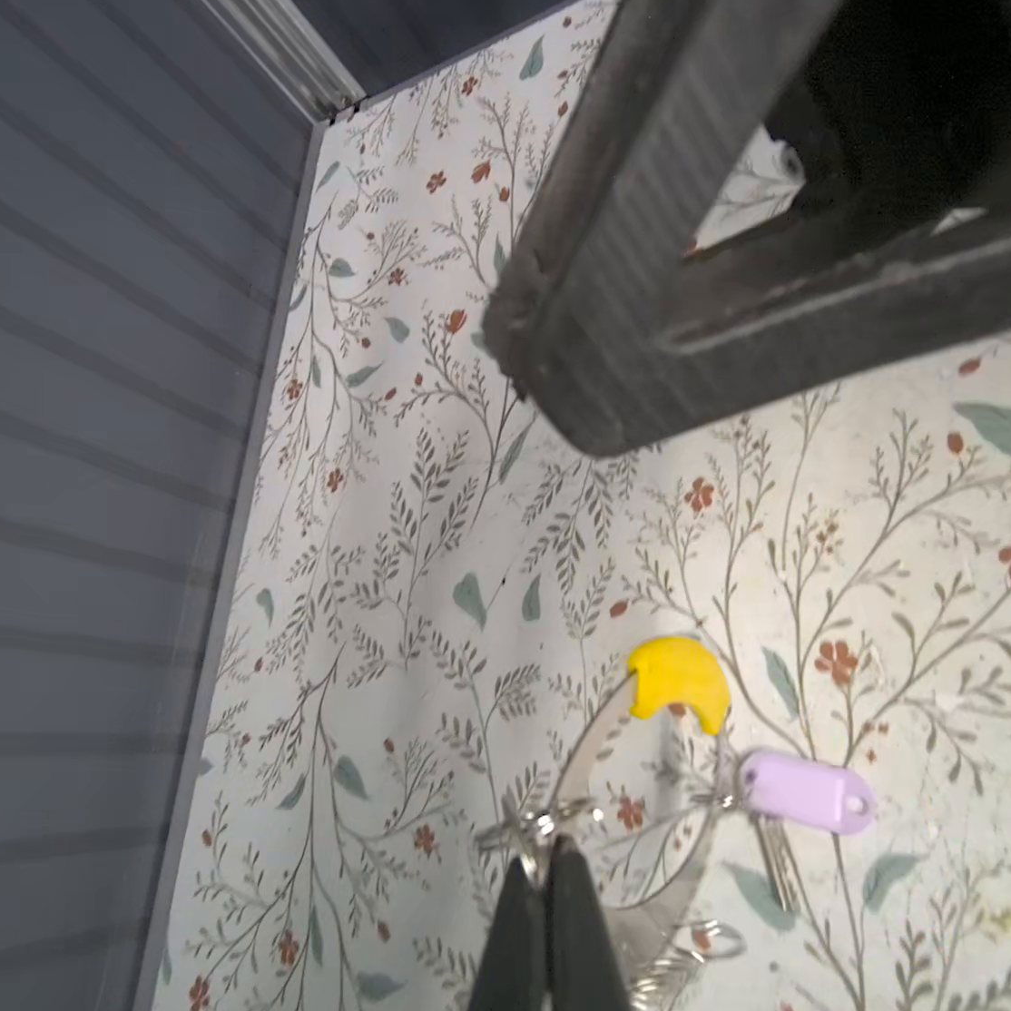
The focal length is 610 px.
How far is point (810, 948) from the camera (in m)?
0.228
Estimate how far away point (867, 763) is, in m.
0.234
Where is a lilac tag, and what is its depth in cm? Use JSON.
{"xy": [818, 795], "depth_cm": 23.3}
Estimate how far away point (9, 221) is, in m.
0.367
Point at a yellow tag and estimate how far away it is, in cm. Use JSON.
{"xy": [672, 666], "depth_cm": 27.3}
